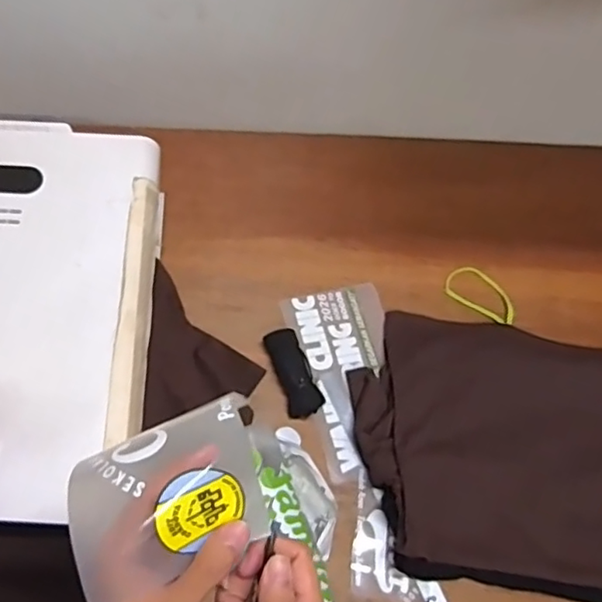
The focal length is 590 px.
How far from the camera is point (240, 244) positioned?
0.959 metres

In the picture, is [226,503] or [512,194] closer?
[226,503]

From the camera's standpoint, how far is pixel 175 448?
12.57 inches

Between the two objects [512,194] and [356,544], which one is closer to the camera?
[356,544]

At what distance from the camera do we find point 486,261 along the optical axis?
1.021 metres

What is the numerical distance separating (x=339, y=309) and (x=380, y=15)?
46.8 cm

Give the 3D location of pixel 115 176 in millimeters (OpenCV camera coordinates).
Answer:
(-242, -155, 745)

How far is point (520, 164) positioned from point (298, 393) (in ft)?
2.020

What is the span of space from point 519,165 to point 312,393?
59.4 centimetres

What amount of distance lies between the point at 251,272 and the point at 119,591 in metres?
0.669

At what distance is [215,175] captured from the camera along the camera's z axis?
102.5 cm

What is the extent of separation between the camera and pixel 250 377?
0.842 m

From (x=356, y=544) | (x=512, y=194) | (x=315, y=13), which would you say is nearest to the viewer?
(x=356, y=544)

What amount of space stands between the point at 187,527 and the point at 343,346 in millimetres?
606

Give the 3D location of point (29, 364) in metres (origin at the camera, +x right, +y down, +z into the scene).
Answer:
(-0.310, 0.072, 0.617)

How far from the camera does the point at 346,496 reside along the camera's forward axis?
79.5 centimetres

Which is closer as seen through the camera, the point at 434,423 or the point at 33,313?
the point at 33,313

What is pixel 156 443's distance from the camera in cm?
32.4

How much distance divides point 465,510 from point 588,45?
727 millimetres

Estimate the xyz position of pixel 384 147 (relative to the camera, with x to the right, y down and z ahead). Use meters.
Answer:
(0.131, -0.269, 1.176)

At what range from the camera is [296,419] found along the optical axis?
2.725 feet

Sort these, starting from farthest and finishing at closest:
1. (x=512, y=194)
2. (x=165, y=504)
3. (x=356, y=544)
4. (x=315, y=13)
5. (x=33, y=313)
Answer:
(x=512, y=194) > (x=315, y=13) > (x=356, y=544) > (x=33, y=313) > (x=165, y=504)

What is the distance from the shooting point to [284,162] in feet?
3.595
